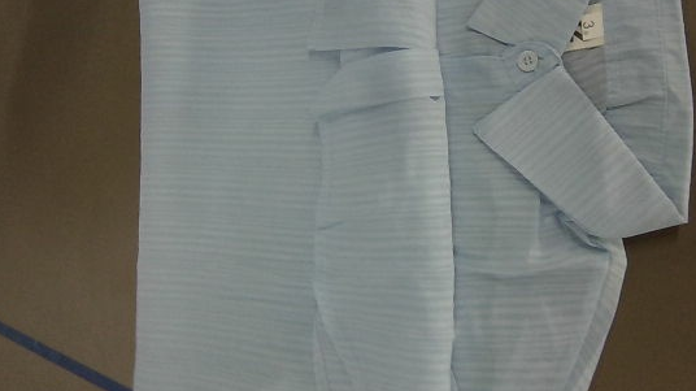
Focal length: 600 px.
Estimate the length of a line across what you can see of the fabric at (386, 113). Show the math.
Actual size: about 35.0 cm
Opposite edges: (142, 113), (691, 113)
Size in pixels = 691 - 142 = 549 px
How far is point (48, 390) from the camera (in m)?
0.469
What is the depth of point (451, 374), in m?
0.328
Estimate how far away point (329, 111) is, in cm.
36.9
